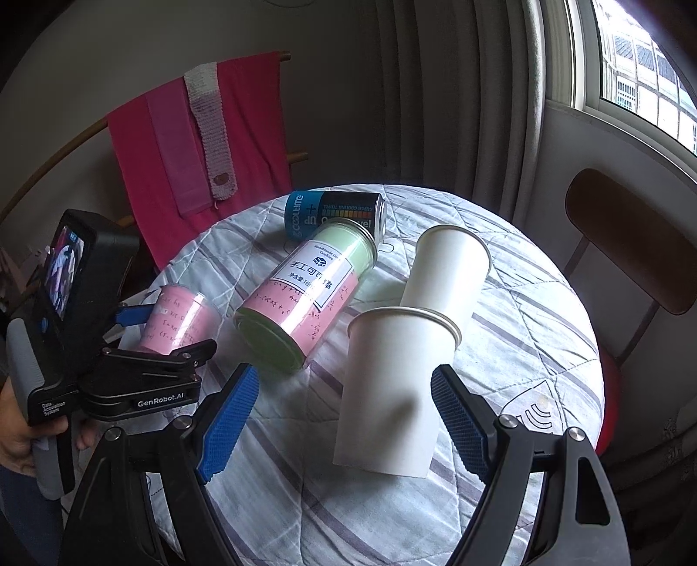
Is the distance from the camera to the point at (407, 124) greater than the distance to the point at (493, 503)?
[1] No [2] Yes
[2] Yes
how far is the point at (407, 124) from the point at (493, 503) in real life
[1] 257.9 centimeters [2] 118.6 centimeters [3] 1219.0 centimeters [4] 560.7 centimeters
[2] 118.6 centimeters
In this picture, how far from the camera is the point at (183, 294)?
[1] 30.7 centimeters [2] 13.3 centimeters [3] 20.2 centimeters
[3] 20.2 centimeters
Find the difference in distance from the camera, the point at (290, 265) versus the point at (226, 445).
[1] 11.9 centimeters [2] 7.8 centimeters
[1] 11.9 centimeters
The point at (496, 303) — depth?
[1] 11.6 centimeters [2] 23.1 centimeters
[2] 23.1 centimeters
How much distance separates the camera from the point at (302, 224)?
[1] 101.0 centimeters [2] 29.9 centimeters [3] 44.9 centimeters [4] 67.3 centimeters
[2] 29.9 centimeters
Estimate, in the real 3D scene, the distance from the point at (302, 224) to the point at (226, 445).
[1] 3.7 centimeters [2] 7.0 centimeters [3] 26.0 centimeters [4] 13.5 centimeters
[3] 26.0 centimeters
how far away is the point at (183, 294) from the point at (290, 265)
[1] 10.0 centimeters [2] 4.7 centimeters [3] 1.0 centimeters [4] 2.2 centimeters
[1] 10.0 centimeters
